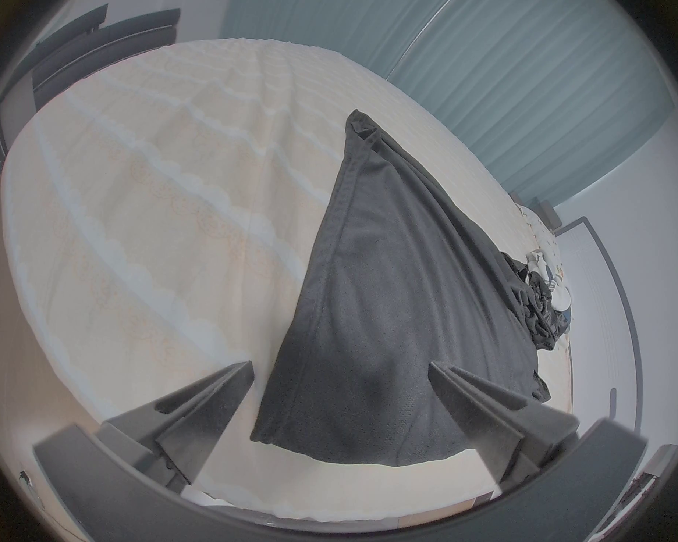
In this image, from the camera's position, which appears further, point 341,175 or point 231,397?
point 341,175

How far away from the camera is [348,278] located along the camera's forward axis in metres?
0.14

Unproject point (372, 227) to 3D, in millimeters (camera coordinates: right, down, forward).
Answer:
(31, -40, 173)

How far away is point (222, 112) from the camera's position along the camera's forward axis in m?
0.15

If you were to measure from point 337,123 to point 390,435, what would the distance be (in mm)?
364

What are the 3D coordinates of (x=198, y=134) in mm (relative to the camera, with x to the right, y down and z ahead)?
(-132, -128, 130)

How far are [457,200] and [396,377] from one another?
0.36m

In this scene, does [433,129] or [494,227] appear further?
[433,129]

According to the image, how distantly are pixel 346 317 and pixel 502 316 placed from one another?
28.7 cm

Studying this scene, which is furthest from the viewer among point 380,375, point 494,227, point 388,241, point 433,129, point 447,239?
point 433,129

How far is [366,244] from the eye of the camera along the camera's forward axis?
0.527ft

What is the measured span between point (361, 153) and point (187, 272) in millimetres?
223

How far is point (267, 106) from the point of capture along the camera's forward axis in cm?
18.5

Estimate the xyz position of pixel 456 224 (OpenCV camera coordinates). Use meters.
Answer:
(0.180, -0.071, 0.260)

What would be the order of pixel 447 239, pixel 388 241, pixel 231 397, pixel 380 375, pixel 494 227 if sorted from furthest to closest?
pixel 494 227 → pixel 447 239 → pixel 388 241 → pixel 380 375 → pixel 231 397

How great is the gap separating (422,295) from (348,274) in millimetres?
80

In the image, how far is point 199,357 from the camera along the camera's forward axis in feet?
0.27

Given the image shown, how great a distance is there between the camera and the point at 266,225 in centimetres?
12.8

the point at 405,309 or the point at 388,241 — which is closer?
the point at 405,309

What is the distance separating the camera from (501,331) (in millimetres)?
224

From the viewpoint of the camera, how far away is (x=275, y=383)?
0.296 feet

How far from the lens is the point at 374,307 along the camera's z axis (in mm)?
140

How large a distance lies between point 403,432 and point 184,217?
0.21m
